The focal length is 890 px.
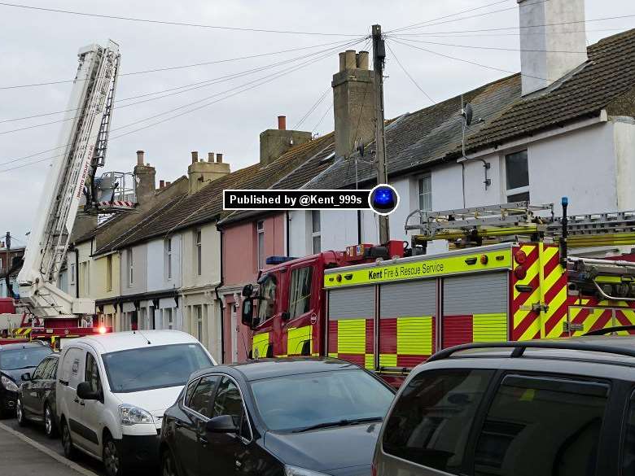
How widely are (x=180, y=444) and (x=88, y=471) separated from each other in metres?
3.81

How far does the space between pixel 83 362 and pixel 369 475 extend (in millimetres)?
7330

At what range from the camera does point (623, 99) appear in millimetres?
16218

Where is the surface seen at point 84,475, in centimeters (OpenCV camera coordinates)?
(-302, 308, 1150)

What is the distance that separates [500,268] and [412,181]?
479 inches

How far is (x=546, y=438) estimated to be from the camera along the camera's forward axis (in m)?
3.67

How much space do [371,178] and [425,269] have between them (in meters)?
12.5

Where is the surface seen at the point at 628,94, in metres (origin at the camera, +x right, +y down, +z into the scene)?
(5.68, -2.61, 16.27)

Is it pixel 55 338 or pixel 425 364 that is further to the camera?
pixel 55 338

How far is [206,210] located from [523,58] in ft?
57.2

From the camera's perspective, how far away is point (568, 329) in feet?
32.1

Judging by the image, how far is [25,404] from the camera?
17500 millimetres

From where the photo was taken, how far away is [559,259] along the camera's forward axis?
9866mm

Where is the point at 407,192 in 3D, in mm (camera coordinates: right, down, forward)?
(2198, -1114, 21753)

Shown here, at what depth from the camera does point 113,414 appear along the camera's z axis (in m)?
11.0

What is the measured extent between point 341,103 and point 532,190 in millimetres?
11206

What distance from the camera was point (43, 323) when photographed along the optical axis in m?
26.7

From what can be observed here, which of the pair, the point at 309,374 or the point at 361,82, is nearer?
the point at 309,374

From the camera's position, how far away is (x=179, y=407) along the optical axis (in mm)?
9020

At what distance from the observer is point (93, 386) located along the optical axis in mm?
12046

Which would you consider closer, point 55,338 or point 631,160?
point 631,160

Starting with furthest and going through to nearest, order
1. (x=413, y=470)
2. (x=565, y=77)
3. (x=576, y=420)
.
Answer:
(x=565, y=77) > (x=413, y=470) > (x=576, y=420)

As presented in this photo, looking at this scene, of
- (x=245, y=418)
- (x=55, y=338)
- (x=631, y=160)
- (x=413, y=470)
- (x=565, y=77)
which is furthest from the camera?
(x=55, y=338)
